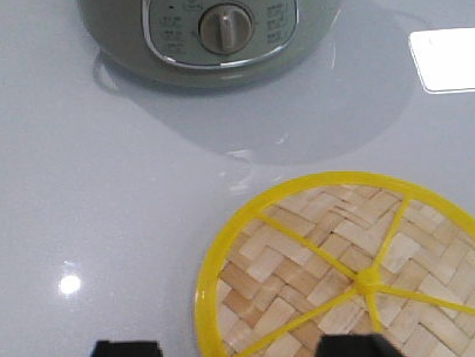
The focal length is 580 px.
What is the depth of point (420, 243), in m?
0.397
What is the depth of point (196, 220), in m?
0.450
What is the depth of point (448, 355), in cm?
35.4
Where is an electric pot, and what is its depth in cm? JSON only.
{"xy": [210, 13], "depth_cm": 42.9}
